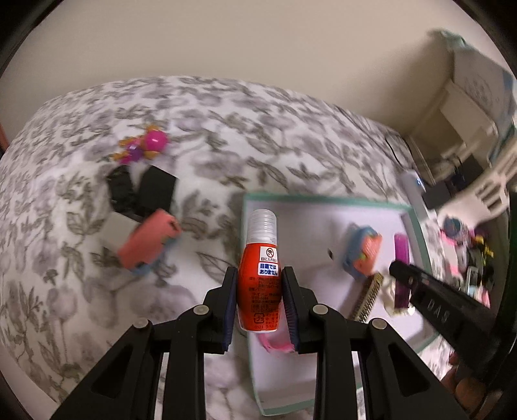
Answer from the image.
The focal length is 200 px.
How broad is the orange bottle located at <259, 286>? In cm, please. -> Around 2.4 cm across.
Estimate depth: the bedspread located at <237, 137>. In cm, please. -> Somewhere near 29.1 cm.
